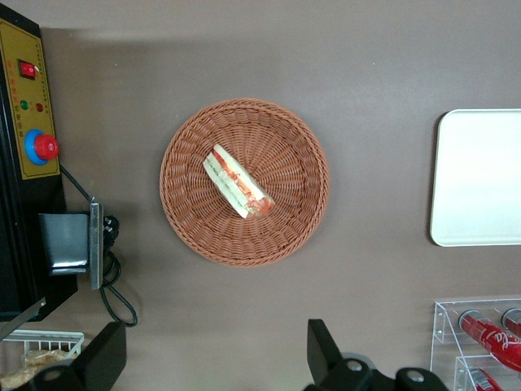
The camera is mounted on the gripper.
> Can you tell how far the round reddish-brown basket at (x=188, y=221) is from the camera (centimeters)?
58.5
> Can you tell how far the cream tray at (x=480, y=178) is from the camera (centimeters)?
61.7
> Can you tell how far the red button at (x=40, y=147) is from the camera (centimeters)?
51.1
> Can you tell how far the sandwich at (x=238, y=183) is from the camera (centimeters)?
54.2
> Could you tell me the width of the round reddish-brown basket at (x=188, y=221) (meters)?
0.298
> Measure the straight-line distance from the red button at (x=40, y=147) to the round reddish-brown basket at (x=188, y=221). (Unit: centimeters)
26.8
